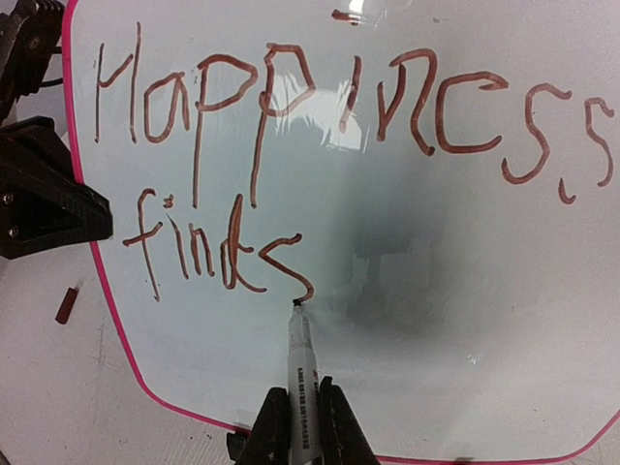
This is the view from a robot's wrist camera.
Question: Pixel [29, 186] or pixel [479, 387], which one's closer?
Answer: pixel [29, 186]

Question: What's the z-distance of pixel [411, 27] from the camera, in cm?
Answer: roughly 9.4 cm

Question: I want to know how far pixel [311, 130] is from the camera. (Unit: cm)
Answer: roughly 11.8 cm

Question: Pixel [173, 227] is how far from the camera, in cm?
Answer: roughly 15.1 cm

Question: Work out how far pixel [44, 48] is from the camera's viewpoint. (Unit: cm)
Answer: roughly 12.2 cm

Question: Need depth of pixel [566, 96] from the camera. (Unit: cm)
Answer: roughly 8.8 cm

